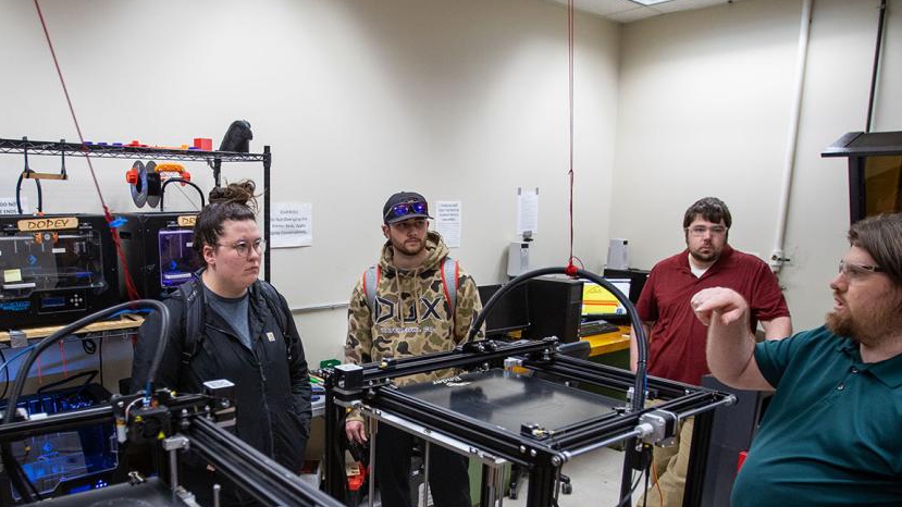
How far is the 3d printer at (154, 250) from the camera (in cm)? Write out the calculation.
Edges: (159, 212), (159, 299)
Actual size ≈ 31.8 cm
Size in pixels = 299 - 212 = 87 px
Focal length ≈ 690 px
Depth = focal length · actual size / size in pixels = 690 · 31.8 / 87 = 252.2 cm
